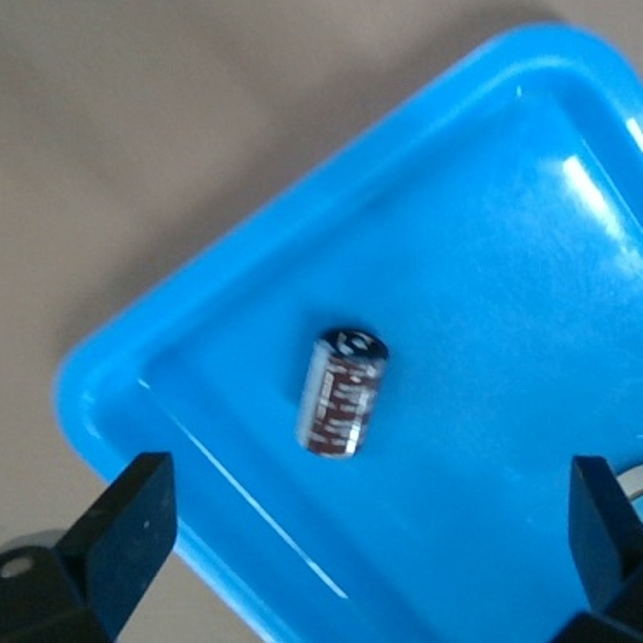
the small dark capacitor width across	1.1 inches
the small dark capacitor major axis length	2.1 inches
